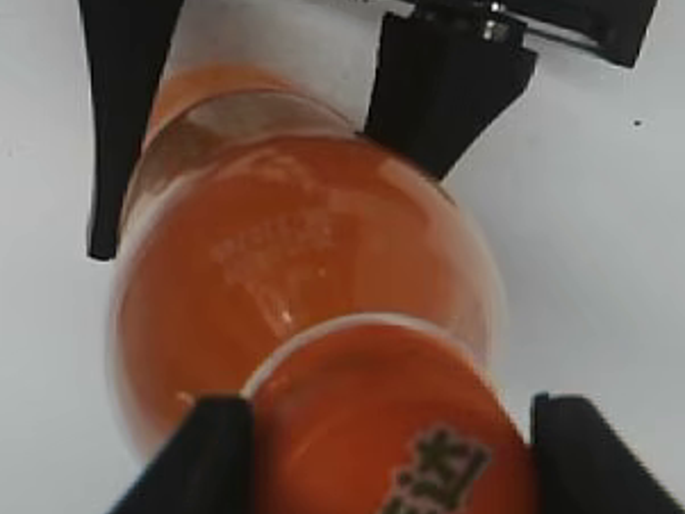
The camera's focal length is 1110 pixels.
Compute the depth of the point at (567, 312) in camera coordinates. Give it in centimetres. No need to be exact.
The point at (567, 312) sits about 37 centimetres away.
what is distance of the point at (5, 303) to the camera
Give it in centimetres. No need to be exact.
I'd estimate 33 centimetres.
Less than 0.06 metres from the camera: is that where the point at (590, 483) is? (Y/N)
N.
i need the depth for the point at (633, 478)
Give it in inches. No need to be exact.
Around 4 inches.
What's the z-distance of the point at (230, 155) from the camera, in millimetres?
It's 165 millimetres away.
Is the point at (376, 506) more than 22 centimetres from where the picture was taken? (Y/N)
N.
